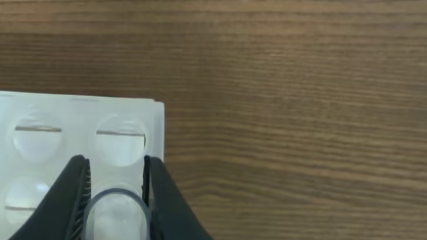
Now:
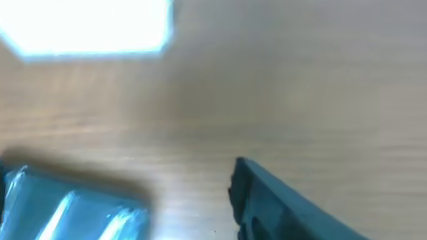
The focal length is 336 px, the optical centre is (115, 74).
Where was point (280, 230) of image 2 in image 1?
on the gripper
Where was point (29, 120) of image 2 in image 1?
out of view
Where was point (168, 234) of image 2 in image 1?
out of view
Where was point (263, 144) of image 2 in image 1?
out of view
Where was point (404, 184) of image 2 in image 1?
out of view
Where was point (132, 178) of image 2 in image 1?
out of view
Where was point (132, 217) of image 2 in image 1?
out of view
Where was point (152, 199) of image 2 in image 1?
out of view
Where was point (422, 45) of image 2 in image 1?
out of view
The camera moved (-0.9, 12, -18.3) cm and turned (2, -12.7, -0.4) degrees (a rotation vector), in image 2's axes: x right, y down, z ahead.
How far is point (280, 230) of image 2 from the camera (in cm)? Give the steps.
Match in image 1: it moves with the camera, so can't triangulate
Depth by eye ≈ 6.5 cm
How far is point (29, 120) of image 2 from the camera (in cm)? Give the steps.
Match in image 1: out of view, so can't triangulate
Depth by eye ≈ 37.2 cm
